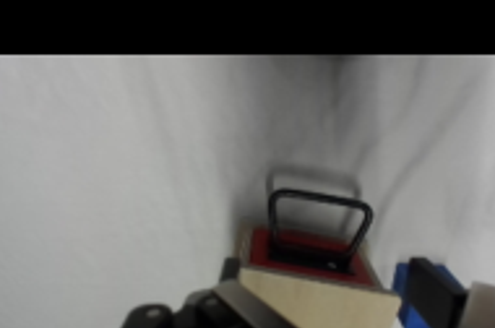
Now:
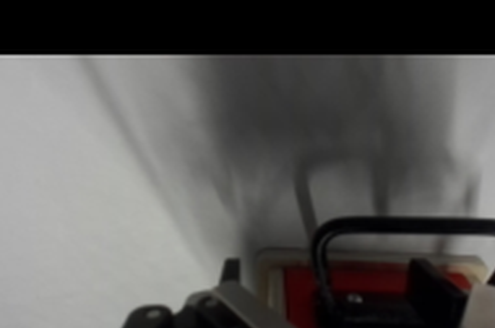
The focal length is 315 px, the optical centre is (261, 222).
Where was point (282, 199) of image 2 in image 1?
[258, 186]
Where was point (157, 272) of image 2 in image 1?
[176, 224]
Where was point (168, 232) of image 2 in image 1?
[189, 198]
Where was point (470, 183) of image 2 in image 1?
[356, 191]
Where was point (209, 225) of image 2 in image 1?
[214, 196]
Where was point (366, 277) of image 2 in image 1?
[299, 238]
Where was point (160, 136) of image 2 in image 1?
[199, 142]
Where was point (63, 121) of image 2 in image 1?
[151, 126]
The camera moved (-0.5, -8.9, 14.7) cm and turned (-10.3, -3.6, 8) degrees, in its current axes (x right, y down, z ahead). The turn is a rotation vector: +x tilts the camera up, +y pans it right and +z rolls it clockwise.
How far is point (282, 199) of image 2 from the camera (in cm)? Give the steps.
In image 1: (258, 186)
Lens distortion: small
Corrected for the turn = (258, 186) rotated by (10.3, 3.6, -8) degrees = (269, 126)
Disparity in y = 126 - 199 = -73 px
Pixels from centre = 126 - 222 = -96 px
Depth = (focal length × move down - pixels from centre × move ahead) / disparity = (315 × (-8.9) - (-96) × 14.7) / (-73) = (-2803.5 - (-1411.2)) / (-73) = -1392.3 / (-73) = 19.1 cm
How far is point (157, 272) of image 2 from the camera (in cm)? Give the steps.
In image 1: (176, 224)
Lens distortion: small
Corrected for the turn = (176, 224) rotated by (10.3, 3.6, -8) degrees = (193, 178)
Disparity in y = 178 - 272 = -94 px
Pixels from centre = 178 - 222 = -44 px
Depth = (focal length × move down - pixels from centre × move ahead) / disparity = (315 × (-8.9) - (-44) × 14.7) / (-94) = (-2803.5 - (-646.8)) / (-94) = -2156.7 / (-94) = 22.9 cm
